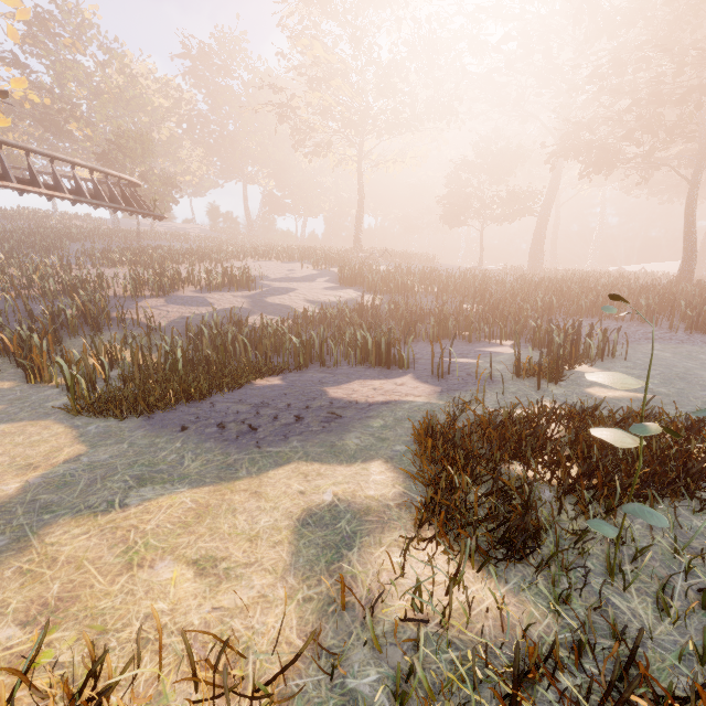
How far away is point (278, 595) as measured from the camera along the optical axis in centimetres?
290

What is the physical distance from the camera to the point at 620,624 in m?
2.63

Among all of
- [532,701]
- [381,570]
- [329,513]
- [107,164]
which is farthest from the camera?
[107,164]

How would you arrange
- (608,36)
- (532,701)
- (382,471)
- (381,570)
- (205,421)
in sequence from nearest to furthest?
(532,701), (381,570), (382,471), (205,421), (608,36)

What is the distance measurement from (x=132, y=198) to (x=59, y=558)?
72.2ft

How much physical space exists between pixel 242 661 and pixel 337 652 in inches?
25.5

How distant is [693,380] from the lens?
8.59 meters

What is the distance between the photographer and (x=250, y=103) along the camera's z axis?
60.8 meters

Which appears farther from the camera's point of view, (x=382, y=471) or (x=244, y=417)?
(x=244, y=417)

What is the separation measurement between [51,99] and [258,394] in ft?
180

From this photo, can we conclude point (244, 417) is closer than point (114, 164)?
Yes

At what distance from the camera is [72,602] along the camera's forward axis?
283cm

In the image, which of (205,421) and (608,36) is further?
(608,36)

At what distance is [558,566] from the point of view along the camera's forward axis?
3.03 m

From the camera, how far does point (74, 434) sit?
6.14 m

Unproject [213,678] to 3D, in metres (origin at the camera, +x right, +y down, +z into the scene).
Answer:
(-0.82, 1.92, 2.08)

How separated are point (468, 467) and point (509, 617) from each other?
1769 millimetres

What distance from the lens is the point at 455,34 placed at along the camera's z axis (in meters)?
26.1

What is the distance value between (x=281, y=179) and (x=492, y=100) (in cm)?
3951

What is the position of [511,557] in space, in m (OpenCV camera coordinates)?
(1.40, 1.81, 3.12)

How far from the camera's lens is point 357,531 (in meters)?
3.62

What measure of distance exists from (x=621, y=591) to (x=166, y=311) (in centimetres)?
1691

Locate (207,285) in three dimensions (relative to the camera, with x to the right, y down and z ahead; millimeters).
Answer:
(-8238, -3853, 20047)
